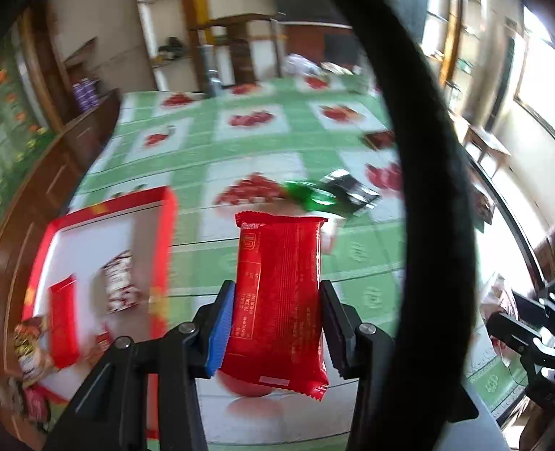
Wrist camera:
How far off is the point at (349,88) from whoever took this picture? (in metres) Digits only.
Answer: 0.508
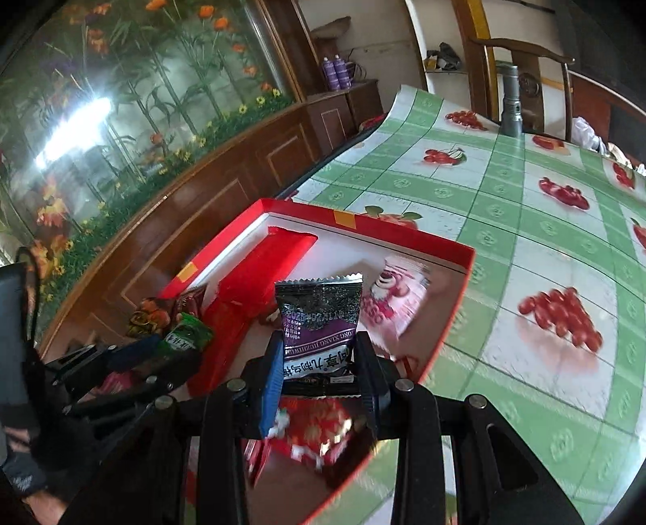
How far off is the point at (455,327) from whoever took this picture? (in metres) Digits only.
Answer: 0.158
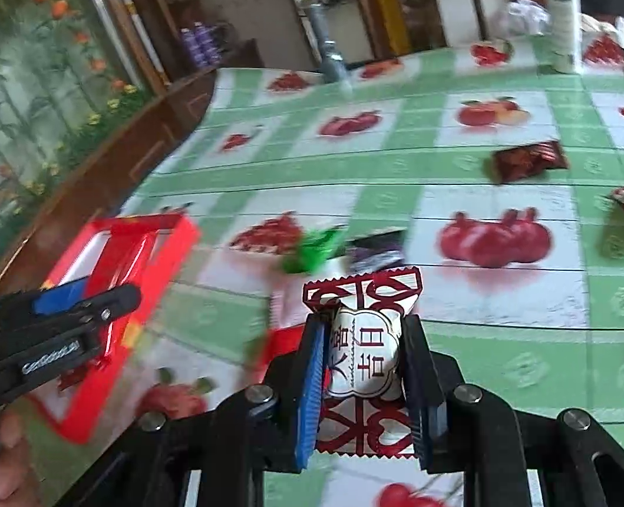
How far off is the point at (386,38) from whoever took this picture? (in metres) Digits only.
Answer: 1.316
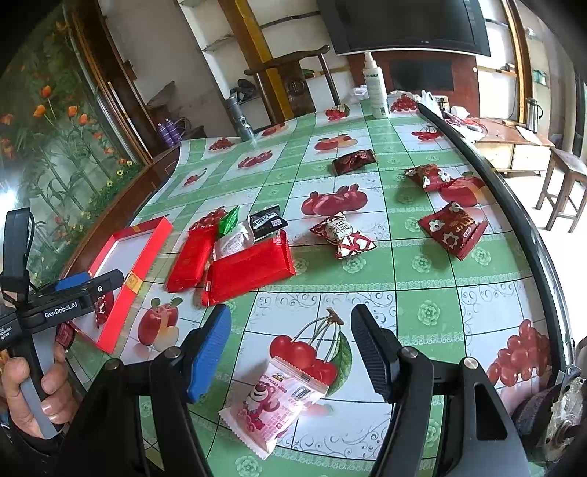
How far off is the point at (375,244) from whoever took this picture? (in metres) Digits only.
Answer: 0.212
